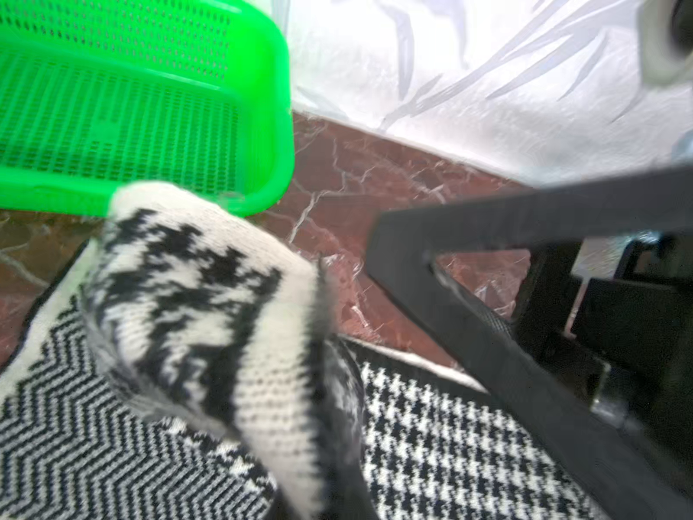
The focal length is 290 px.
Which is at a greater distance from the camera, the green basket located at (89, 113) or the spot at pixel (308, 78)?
spot at pixel (308, 78)

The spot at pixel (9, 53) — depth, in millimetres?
281

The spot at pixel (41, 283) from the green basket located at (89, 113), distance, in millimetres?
182

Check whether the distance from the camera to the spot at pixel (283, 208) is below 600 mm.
yes

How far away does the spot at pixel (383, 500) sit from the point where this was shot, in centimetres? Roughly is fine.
28

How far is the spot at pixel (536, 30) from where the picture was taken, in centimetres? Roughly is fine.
40

